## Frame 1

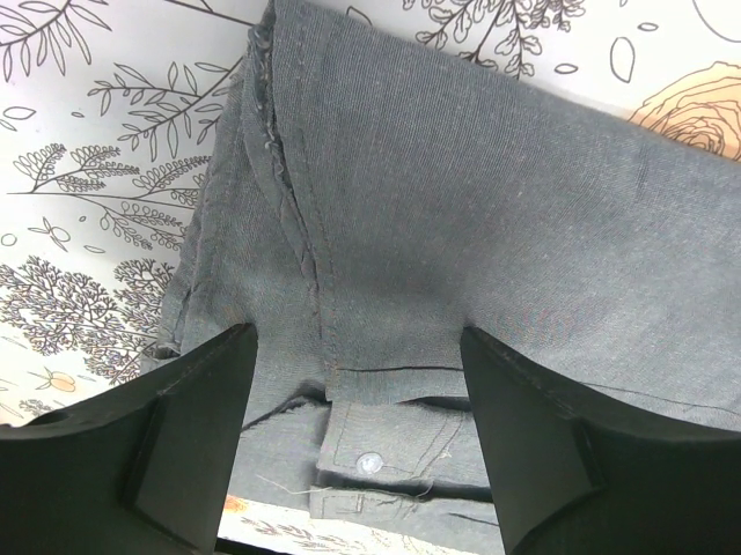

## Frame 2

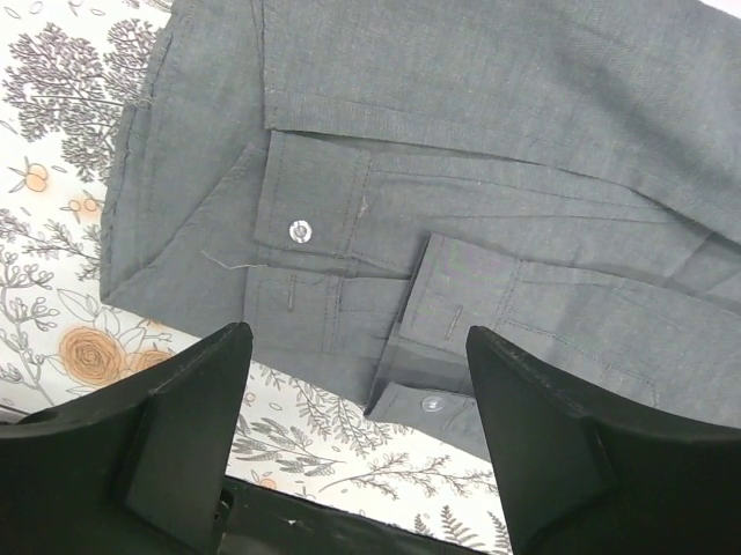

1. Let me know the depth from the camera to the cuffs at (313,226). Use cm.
23.0 centimetres
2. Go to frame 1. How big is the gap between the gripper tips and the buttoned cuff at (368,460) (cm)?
7.6 centimetres
